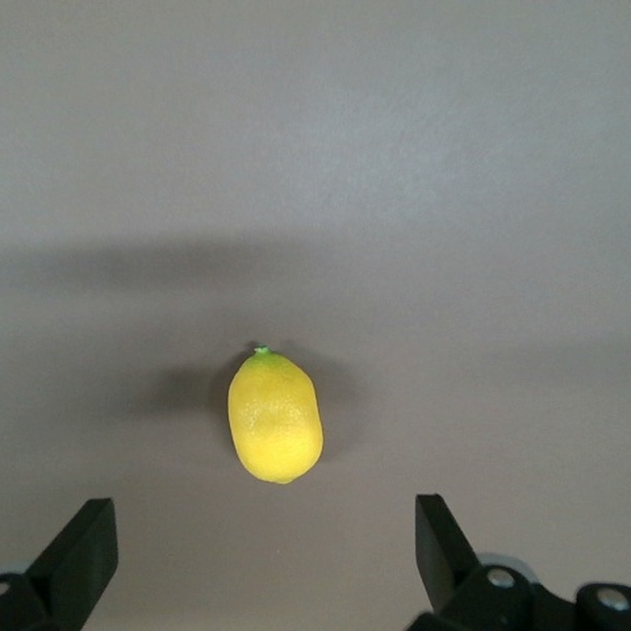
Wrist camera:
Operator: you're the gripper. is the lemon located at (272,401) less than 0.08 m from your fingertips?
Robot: no
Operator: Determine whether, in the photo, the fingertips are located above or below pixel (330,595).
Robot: above
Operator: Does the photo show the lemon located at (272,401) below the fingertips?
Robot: no
